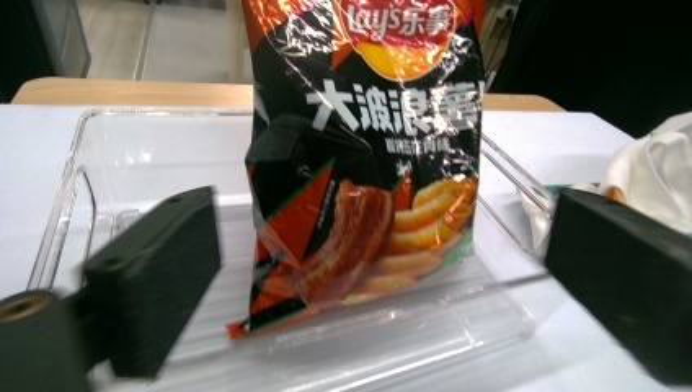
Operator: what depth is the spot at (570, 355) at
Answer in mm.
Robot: Its depth is about 228 millimeters.
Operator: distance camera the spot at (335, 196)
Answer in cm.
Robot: It's about 16.0 centimeters away.
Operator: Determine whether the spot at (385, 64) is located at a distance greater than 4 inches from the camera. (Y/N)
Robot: Y
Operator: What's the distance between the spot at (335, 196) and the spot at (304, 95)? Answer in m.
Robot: Around 0.046 meters, point to point.
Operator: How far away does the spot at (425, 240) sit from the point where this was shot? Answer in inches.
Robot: The depth is 6.9 inches.
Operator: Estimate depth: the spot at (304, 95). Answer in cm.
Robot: Depth: 15.4 centimeters.
